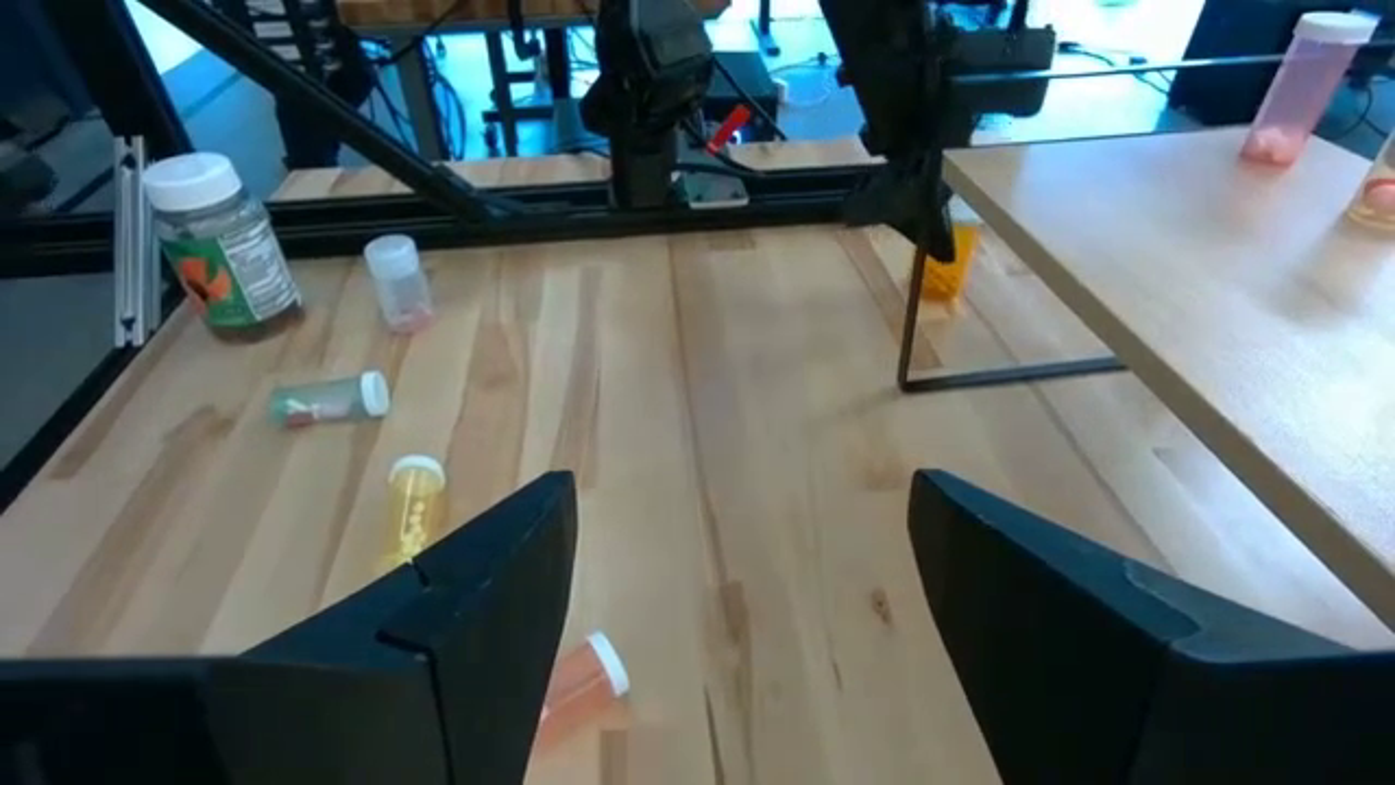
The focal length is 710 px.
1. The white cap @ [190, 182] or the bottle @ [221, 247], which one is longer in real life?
bottle
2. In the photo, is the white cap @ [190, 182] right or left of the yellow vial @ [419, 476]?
left
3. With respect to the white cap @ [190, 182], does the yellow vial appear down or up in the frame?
down
